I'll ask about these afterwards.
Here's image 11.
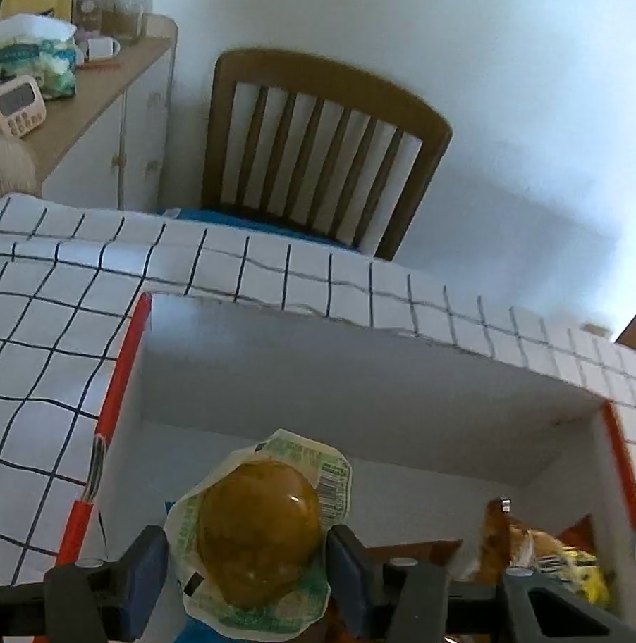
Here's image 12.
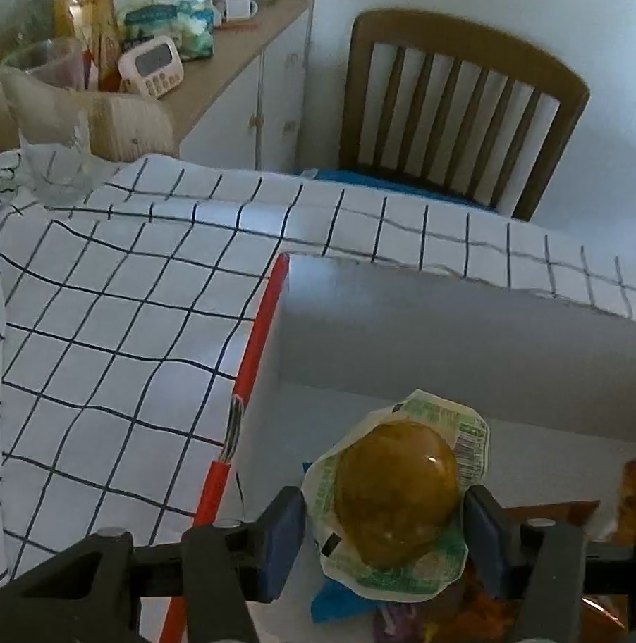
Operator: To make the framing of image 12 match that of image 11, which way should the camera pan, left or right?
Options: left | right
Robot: right
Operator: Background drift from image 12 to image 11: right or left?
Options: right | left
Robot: left
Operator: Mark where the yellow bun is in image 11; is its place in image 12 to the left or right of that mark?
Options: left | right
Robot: right
